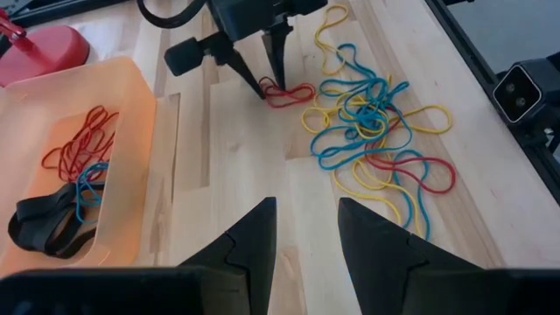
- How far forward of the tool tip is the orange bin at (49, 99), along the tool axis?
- The orange bin at (49, 99) is 296 mm ahead.
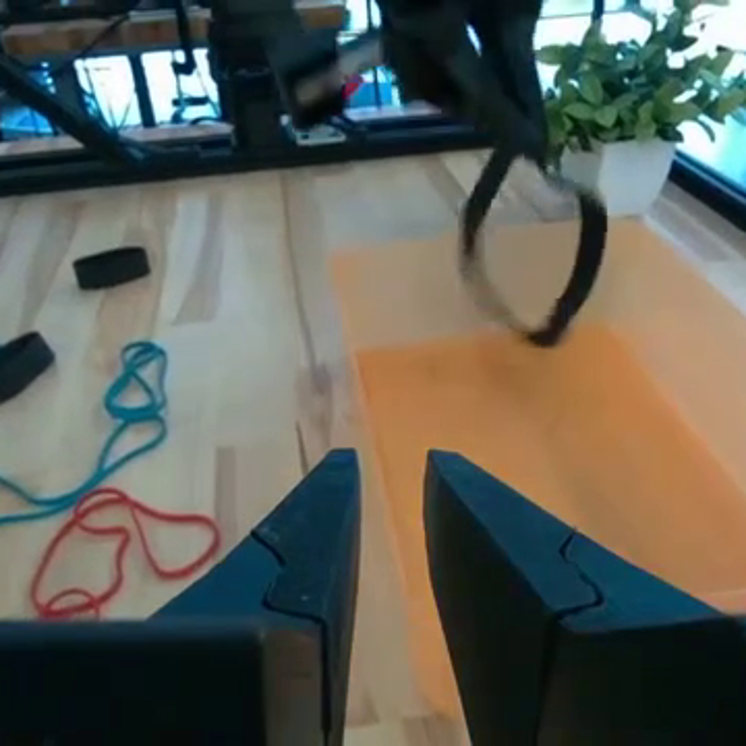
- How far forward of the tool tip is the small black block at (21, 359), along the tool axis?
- The small black block at (21, 359) is 285 mm ahead.
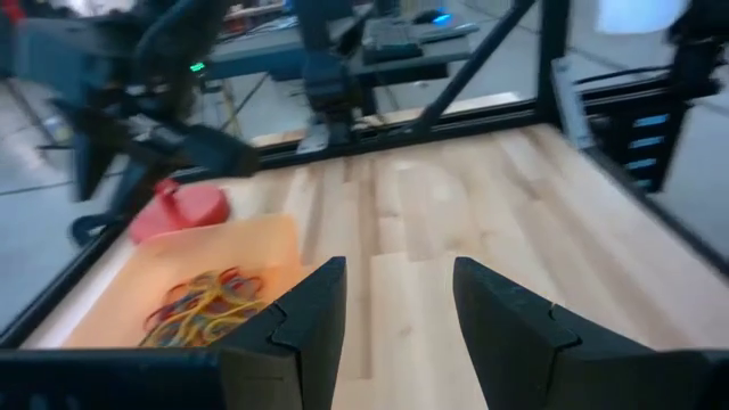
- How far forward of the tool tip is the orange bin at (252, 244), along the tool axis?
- The orange bin at (252, 244) is 297 mm ahead.
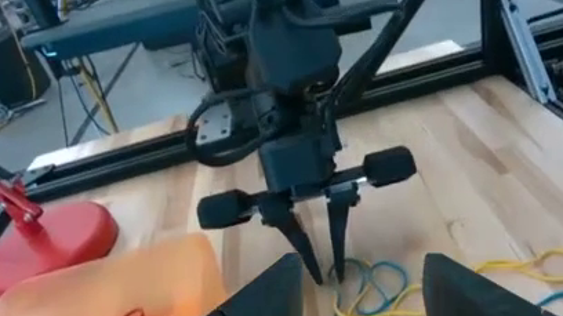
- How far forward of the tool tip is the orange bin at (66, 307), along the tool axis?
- The orange bin at (66, 307) is 247 mm ahead.
